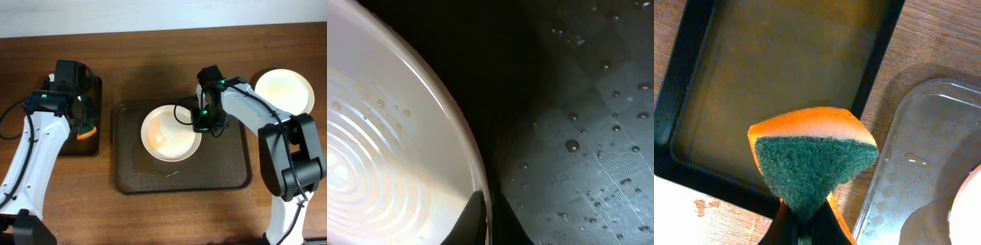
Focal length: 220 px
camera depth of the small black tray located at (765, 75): 23.9 cm
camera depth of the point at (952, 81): 23.8 cm
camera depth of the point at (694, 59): 23.1 cm
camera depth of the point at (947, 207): 25.1 cm
